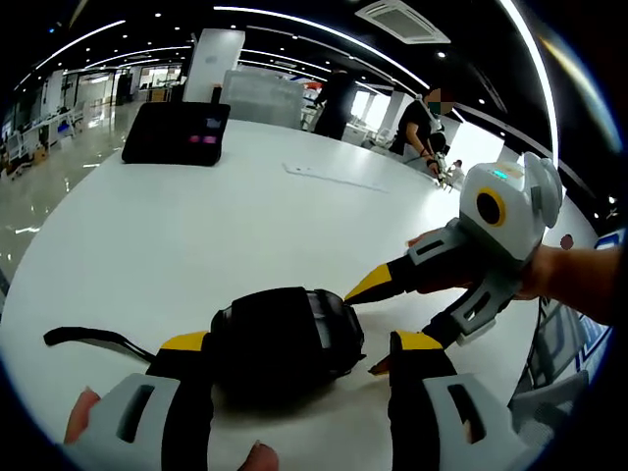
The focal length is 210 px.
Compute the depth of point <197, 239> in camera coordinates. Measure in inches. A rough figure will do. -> 8 inches
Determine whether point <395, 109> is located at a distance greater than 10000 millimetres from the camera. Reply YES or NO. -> NO
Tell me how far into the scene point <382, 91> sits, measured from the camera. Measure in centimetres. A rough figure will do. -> 486 centimetres
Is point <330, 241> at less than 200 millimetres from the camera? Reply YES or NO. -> NO
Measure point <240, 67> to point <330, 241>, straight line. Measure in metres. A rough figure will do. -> 6.40 metres
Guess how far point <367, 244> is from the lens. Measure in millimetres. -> 311 millimetres
